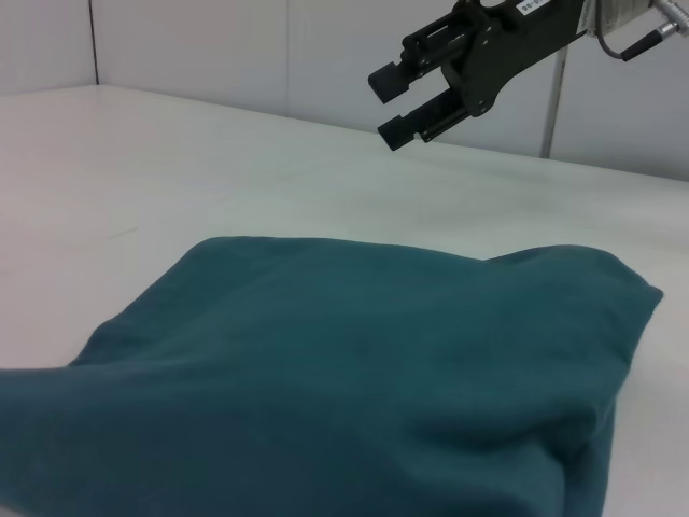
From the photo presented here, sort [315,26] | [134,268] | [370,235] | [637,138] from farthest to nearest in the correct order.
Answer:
[315,26] > [637,138] > [370,235] > [134,268]

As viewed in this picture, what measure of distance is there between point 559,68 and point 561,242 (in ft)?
1.11

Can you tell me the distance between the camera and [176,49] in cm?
103.4

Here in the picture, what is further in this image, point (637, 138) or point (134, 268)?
point (637, 138)

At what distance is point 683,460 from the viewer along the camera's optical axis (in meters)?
0.28

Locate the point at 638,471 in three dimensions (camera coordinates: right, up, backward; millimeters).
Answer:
(123, -85, -272)

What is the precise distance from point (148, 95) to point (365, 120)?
37.3 cm

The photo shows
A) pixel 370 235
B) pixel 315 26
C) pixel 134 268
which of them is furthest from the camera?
pixel 315 26

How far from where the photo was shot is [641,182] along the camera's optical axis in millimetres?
703

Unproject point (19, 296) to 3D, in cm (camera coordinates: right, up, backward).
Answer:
(-18.8, -2.0, -39.3)

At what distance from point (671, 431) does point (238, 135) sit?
64.8 centimetres

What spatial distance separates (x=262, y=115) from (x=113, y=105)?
0.708 feet

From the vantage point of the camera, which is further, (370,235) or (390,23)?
(390,23)

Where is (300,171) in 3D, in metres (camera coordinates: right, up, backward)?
(-0.039, 0.097, -0.690)

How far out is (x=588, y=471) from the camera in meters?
0.26

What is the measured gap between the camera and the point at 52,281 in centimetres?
41.4

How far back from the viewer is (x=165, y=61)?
3.448 ft

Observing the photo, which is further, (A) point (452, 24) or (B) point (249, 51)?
(B) point (249, 51)

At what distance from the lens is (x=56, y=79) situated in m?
1.05

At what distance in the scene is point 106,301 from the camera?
39.4 centimetres

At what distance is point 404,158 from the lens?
30.03 inches

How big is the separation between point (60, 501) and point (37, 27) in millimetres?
958

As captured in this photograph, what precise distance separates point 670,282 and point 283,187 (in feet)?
1.12
